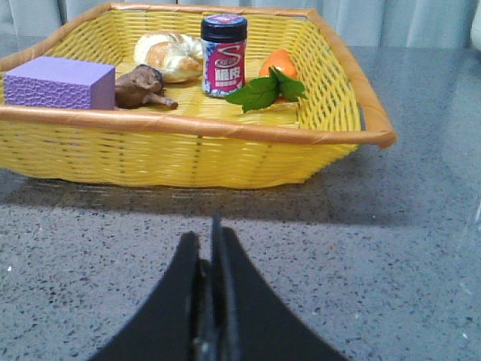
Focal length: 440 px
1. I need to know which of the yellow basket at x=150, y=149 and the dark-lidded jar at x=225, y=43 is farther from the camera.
the dark-lidded jar
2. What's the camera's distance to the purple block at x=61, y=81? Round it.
0.30 metres
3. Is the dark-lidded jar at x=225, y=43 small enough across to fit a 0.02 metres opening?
no
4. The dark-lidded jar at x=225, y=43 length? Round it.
0.08 metres
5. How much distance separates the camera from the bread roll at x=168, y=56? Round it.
0.48 metres
